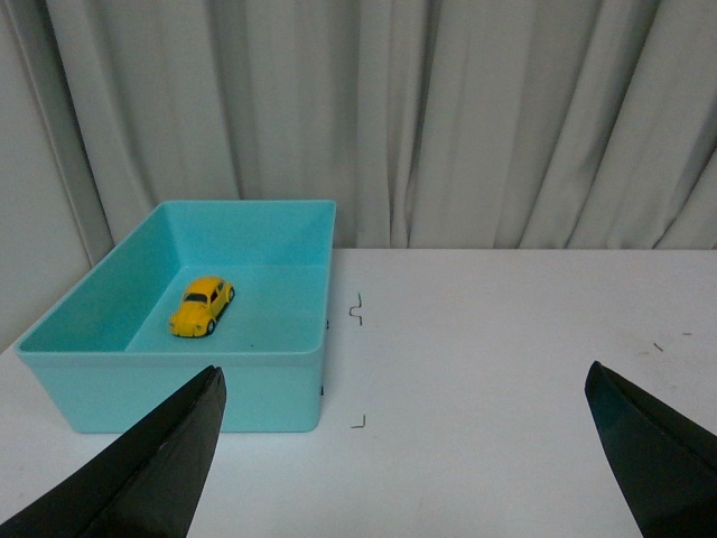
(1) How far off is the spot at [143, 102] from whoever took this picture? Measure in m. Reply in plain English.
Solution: The spot at [143, 102] appears at a camera distance of 0.559 meters.
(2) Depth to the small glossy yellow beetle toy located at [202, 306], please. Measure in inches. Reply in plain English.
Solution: From the lens, the small glossy yellow beetle toy located at [202, 306] is about 19.3 inches away.
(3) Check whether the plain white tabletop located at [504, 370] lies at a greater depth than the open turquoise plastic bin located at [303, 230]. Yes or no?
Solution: No.
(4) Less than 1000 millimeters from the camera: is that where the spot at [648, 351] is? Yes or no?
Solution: Yes.
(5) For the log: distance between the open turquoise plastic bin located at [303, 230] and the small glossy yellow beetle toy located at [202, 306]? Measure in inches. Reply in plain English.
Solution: As the crow flies, the open turquoise plastic bin located at [303, 230] to the small glossy yellow beetle toy located at [202, 306] is 7.2 inches.
